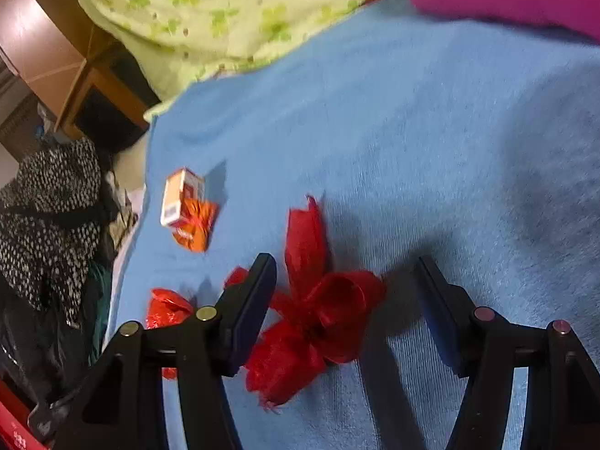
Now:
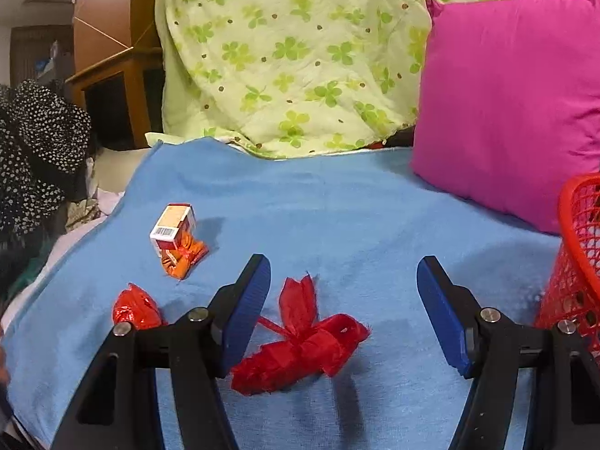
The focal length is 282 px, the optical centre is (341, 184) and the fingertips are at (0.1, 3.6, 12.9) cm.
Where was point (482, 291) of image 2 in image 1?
[558, 152]
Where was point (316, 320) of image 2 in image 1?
[330, 265]
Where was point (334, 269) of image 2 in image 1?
[346, 173]
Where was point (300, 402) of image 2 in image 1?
[328, 391]
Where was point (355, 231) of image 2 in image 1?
[362, 109]
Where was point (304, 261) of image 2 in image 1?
[309, 175]
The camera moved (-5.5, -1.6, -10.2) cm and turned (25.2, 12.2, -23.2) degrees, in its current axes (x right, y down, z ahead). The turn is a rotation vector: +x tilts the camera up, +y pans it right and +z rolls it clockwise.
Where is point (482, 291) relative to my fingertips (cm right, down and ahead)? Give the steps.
Same point in image 1: (558, 152)
Lens distortion: too large to triangulate
Depth ≈ 26.6 cm
Right of the camera ≈ 15.6 cm
Down from the camera ≈ 11.8 cm
Offset = (right, down, depth) − fingertips = (15.6, 11.8, 26.6) − (0.1, 3.6, 12.9) = (15.5, 8.2, 13.7) cm
Between the fingers? no
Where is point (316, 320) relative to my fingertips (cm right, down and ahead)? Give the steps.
Same point in image 1: (330, 265)
Lens distortion: noticeable, but triangulation still works here
Without the rotation = (330, 265) rotated by (-25.2, -12.2, 23.2) degrees = (185, 406)
Shift in x = 185 − 316 = -131 px
Pixels from centre = 185 − 341 = -156 px
Depth = (focal length × move right − pixels from centre × move ahead) / shift = (282 × (-5.5) − (-156) × (-10.2)) / (-131) = (-1551 − 1591.2) / (-131) = -3142.2 / (-131) = 24.0 cm
Right of the camera ≈ -2.3 cm
Down from the camera ≈ 12.7 cm
Offset = (right, down, depth) − fingertips = (-2.3, 12.7, 24.0) − (0.1, 3.6, 12.9) = (-2.4, 9.1, 11.1) cm
Between the fingers? no
